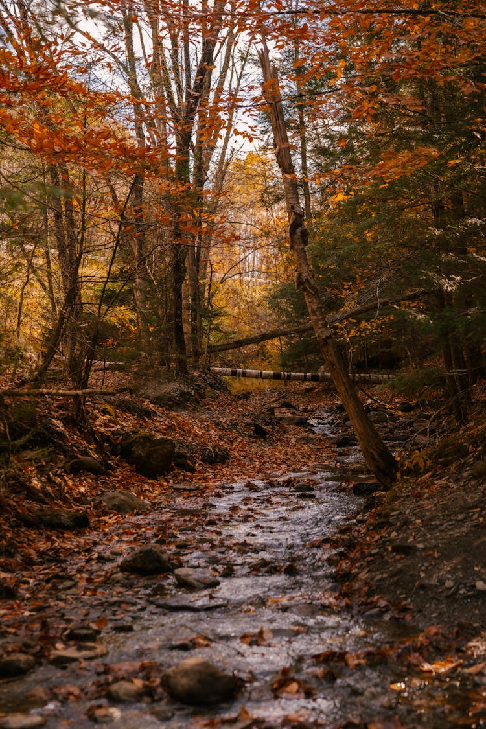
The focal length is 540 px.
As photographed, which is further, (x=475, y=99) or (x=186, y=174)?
(x=186, y=174)

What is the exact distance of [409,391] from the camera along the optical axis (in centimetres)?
996

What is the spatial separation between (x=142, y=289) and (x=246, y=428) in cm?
506

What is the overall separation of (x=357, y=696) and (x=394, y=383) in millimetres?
7480

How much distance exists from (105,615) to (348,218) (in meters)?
11.4

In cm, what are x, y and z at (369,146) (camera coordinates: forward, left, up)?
(1148, -271, 467)

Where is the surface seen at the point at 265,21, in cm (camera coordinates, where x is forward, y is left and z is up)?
(690, -29, 442)

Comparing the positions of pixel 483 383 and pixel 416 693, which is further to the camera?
pixel 483 383

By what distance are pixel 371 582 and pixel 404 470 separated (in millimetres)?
3272

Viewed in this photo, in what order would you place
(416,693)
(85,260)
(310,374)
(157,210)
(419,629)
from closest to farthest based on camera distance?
(416,693) → (419,629) → (85,260) → (157,210) → (310,374)

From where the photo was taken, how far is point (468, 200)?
10508 mm

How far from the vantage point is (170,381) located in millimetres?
14508

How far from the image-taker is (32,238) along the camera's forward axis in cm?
632

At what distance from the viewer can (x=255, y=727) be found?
8.91ft

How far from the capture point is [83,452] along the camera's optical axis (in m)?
8.12

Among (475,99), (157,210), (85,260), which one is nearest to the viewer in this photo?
(475,99)

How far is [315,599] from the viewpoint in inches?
179

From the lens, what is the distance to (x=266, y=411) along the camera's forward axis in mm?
16953

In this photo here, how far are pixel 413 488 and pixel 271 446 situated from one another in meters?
6.57

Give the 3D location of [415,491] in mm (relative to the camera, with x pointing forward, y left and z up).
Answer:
(6492, -2091, -1538)

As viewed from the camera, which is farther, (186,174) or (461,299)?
(186,174)

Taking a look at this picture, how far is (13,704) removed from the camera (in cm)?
292

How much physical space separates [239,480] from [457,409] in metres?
3.96
